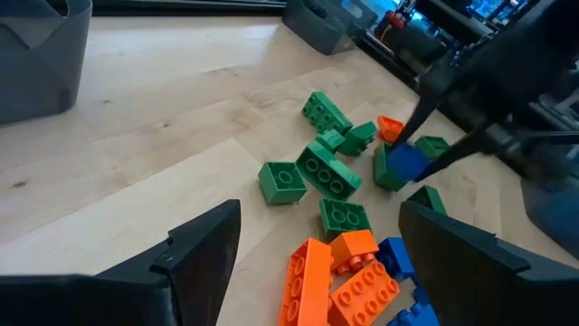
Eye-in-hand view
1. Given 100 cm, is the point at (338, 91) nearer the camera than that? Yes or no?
Yes
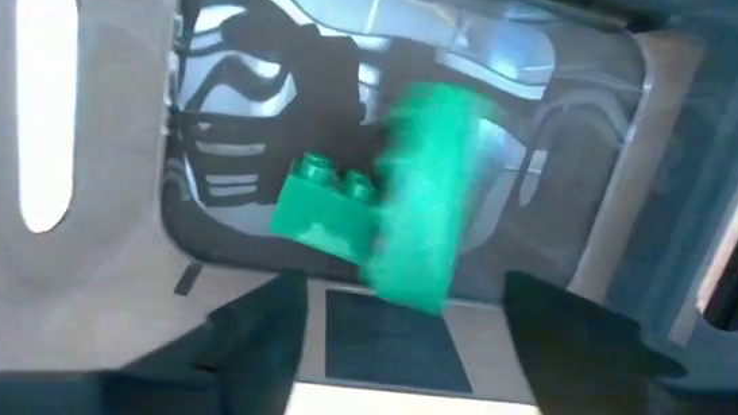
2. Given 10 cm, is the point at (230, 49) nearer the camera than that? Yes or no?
No
